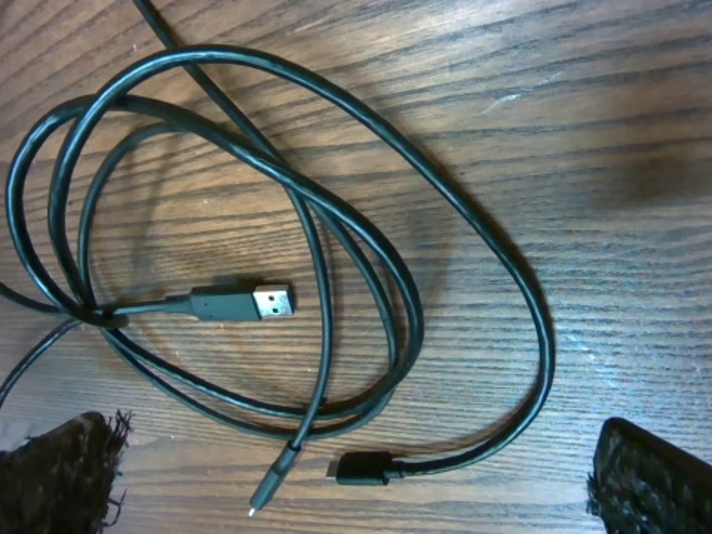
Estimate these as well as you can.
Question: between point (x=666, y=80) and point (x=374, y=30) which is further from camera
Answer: Point (x=374, y=30).

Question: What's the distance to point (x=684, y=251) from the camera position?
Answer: 12.1 cm.

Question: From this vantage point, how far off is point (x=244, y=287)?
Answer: 17.8 cm.

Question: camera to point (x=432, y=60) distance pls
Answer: 12.7 cm.

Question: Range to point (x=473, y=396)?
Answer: 16.7 cm.

